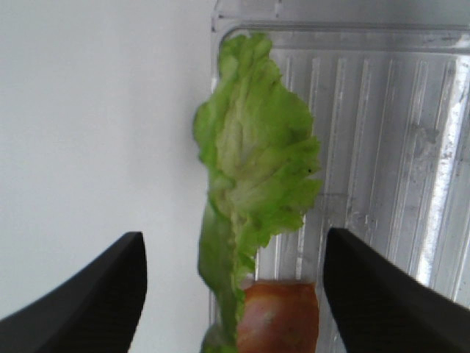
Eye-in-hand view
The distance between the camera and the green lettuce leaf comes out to 153 millimetres.
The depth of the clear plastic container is 161 millimetres.
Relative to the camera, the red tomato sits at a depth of 191 millimetres.
